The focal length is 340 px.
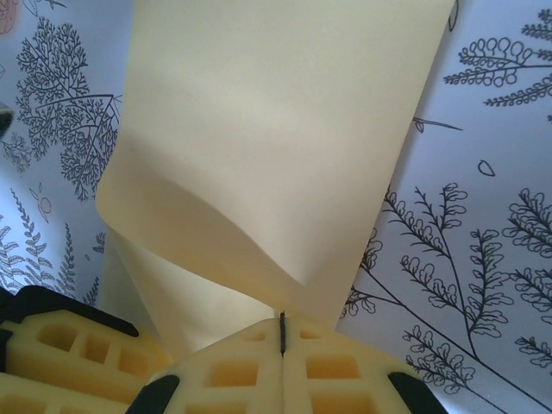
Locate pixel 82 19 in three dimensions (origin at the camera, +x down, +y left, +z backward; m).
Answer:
(-0.070, 0.074, -0.125)

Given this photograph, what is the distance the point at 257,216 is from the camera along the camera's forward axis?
100 mm

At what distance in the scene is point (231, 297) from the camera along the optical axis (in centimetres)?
10.9

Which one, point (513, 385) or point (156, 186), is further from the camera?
point (156, 186)

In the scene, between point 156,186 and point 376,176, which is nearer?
point 376,176

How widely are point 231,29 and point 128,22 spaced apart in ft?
0.144

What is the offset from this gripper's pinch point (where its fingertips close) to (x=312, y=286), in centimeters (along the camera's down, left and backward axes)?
(-1.2, -0.9, -0.4)

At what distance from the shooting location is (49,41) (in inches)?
5.32

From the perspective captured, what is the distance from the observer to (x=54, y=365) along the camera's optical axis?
9.1cm

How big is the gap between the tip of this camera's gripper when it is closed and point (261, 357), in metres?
0.025

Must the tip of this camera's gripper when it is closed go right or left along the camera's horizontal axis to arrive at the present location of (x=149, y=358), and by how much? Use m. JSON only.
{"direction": "left", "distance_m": 0.045}

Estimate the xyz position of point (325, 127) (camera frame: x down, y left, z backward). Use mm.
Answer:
(-21, -12, -89)

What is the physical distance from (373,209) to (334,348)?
0.119ft

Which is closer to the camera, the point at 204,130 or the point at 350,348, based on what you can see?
the point at 350,348

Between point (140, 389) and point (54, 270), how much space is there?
0.091 metres

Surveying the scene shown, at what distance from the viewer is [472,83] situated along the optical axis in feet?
0.245

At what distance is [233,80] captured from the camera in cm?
9.9

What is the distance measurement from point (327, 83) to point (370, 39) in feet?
0.047

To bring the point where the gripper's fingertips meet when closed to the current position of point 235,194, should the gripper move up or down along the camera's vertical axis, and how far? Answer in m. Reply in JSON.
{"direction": "up", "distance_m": 0.039}

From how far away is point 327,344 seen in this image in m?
0.074

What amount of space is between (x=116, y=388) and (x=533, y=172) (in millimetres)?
122

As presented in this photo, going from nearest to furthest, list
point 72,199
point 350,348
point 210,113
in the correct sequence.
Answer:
point 350,348 < point 210,113 < point 72,199

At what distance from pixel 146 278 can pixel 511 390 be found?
0.116 meters

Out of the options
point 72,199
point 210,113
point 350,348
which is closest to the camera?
point 350,348

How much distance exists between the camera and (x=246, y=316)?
0.107 m

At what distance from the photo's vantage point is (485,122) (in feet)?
0.245

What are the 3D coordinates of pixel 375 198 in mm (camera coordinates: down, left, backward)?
(-2, -25, -88)
